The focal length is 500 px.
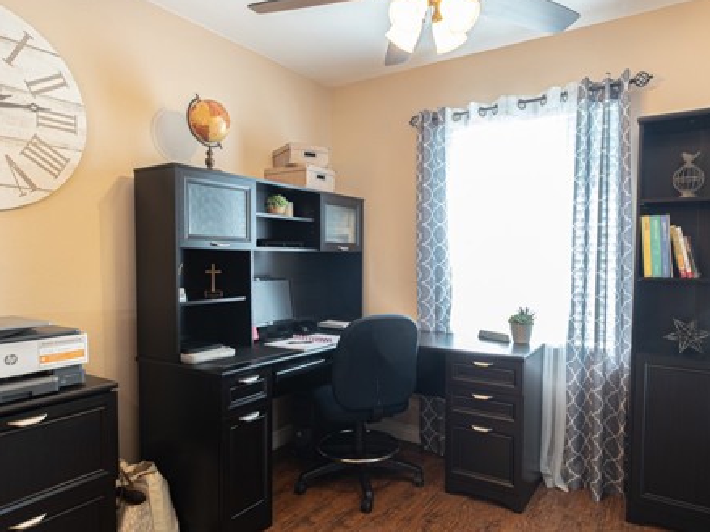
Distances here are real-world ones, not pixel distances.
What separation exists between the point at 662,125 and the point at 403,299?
180 cm

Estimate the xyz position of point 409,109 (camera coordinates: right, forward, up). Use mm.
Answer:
(376, 3402, 1061)

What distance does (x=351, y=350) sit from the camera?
2.42 m

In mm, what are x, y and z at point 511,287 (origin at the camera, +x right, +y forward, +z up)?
(952, 2991, -131)

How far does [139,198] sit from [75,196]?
266 mm

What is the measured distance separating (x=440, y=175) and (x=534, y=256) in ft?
2.55

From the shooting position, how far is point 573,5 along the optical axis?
2.55 m

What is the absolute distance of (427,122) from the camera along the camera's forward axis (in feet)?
10.5

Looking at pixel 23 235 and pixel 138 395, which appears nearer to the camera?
pixel 23 235

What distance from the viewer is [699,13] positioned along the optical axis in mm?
2480

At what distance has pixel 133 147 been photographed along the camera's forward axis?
247 centimetres

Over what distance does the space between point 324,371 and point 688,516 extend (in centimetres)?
197

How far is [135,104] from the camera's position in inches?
97.8

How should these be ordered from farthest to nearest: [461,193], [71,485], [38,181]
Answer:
[461,193], [38,181], [71,485]

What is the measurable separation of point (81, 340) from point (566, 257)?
2.45 metres

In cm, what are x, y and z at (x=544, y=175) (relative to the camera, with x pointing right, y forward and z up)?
(109, 287, 52)

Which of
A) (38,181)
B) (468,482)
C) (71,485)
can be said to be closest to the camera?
(71,485)

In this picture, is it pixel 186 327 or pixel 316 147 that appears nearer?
pixel 186 327

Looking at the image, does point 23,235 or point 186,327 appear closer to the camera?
point 23,235

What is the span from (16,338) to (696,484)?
285cm

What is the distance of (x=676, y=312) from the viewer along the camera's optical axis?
251cm

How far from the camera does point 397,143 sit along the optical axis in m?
3.46

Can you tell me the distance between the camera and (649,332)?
2.53 metres
